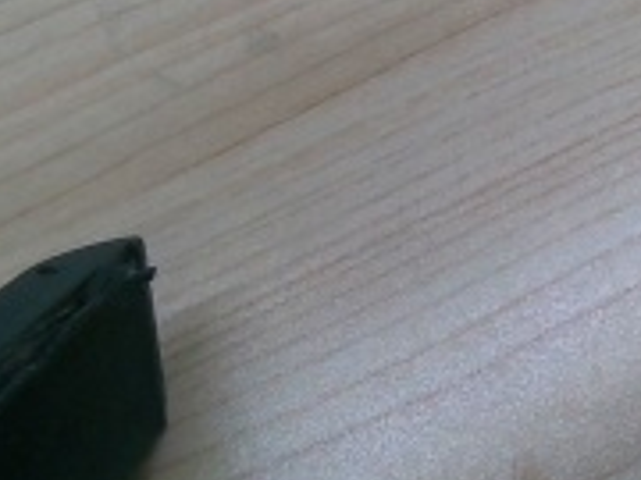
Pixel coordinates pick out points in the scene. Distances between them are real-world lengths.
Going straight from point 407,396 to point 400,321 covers 0.01 m.
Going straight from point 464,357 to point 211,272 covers 0.04 m.
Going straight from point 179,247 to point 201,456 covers 0.03 m.
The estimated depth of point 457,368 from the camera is 0.10 m.
